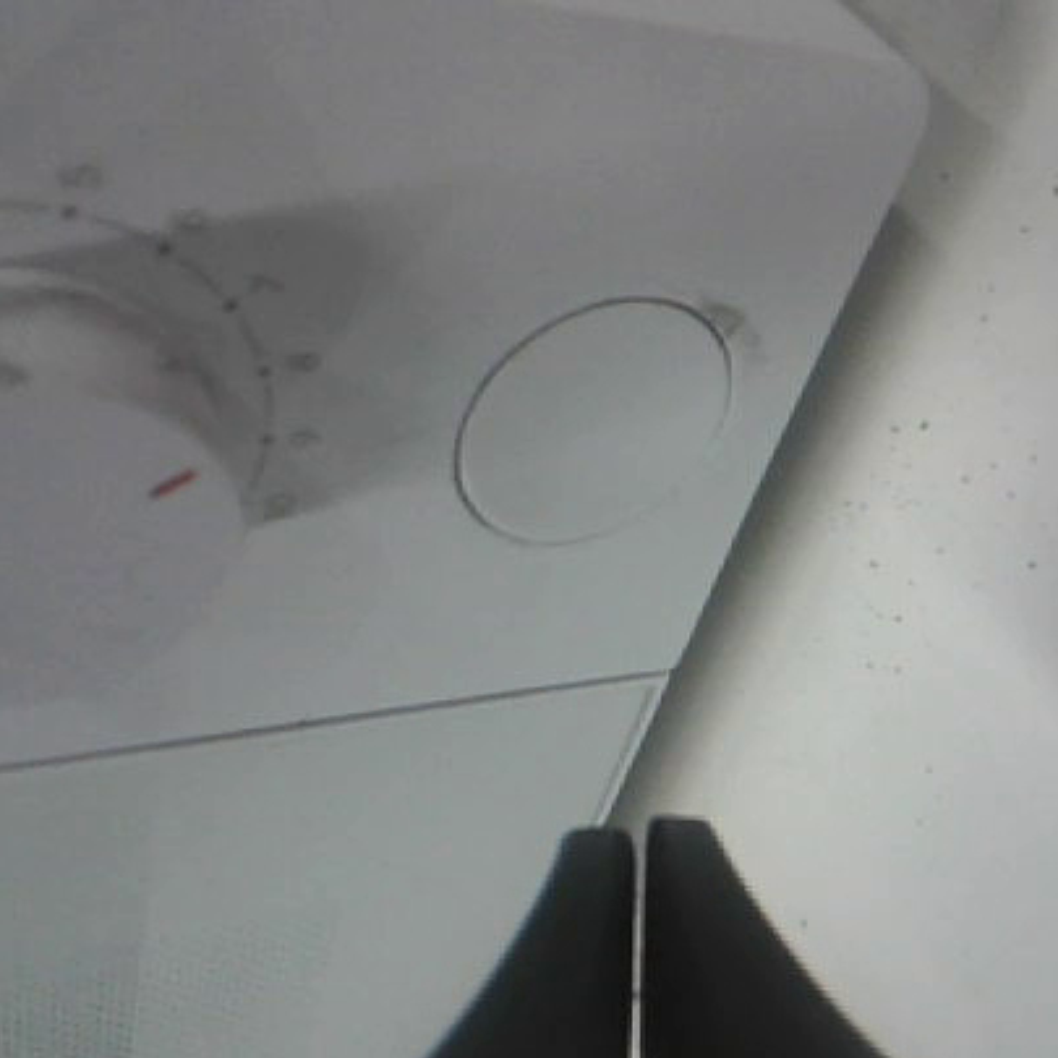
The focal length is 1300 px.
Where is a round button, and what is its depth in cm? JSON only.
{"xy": [11, 497], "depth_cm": 10.0}
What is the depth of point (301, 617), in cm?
14.4
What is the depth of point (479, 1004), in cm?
8.7
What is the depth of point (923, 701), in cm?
16.6
